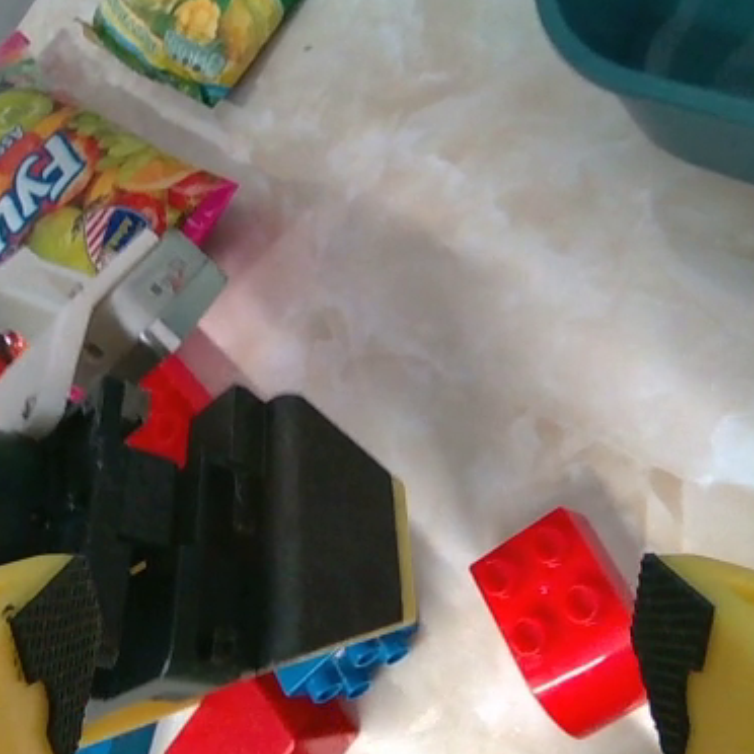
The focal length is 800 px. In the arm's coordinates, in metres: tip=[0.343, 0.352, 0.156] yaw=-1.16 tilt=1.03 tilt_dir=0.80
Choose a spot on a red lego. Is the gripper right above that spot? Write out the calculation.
Red lego: at (554, 590)
Going straight down, the gripper lands at: (666, 645)
Gap right in the image ≈ -0.022 m
Gap up in the image ≈ 0.013 m
Image right, in the arm's axes = (cos(yaw), sin(yaw)) = (cos(-1.16), sin(-1.16)) = (0.399, -0.917)
Image up, in the arm's axes = (-sin(yaw), cos(yaw)) = (0.917, 0.399)
Move = gap right × image right + gap up × image up = -0.022 × (0.399, -0.917) + 0.013 × (0.917, 0.399) = (0.003, 0.025) m
Goal = tip + move = (0.343, 0.352) + (0.003, 0.025) = (0.346, 0.377) m
Distance to move = √(0.003² + 0.025²) = 0.025 m
Lined up (within 0.02 m)? 0.025 ≥ 0.02, so no
